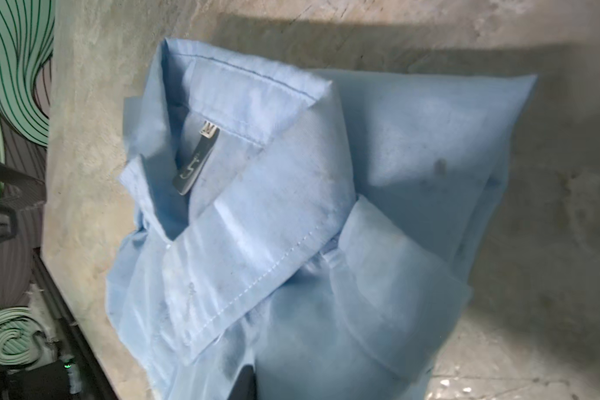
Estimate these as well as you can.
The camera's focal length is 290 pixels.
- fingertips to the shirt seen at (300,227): 47 millimeters.
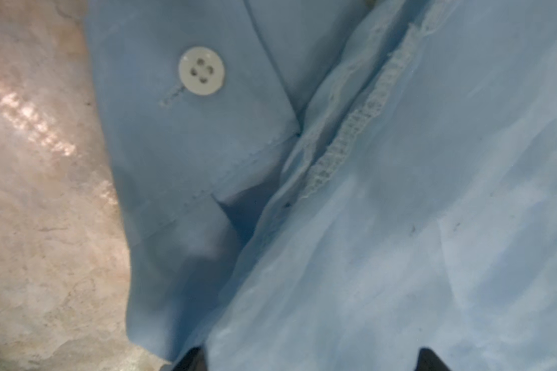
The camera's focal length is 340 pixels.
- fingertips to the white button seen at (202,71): 84 millimeters.
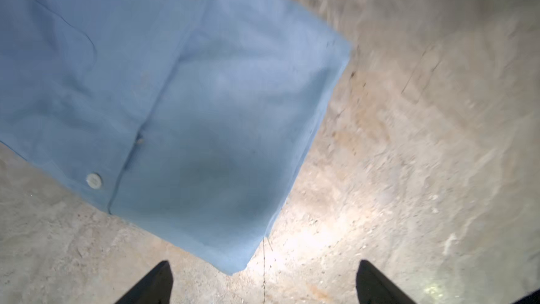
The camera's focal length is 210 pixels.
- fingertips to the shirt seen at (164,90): 135 millimeters.
